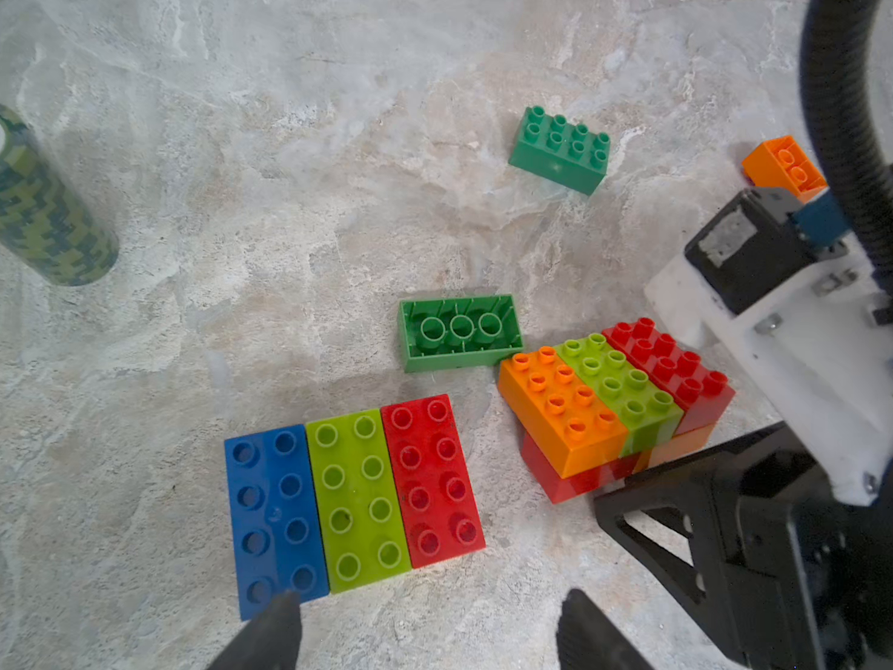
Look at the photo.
**Would shifting the gripper to the right, as the camera sees it, shrink its sideways misalignment with the blue brick seen at (273, 514)?**
no

**If this photo were rotated 180 degrees, would the lone orange brick seen at (784, 164) end up to the right or left of the upturned green brick seen at (459, 333)?**
left

**True or false: from the camera, it is false that the lone orange brick seen at (784, 164) is left of the blue brick seen at (273, 514)?**
true

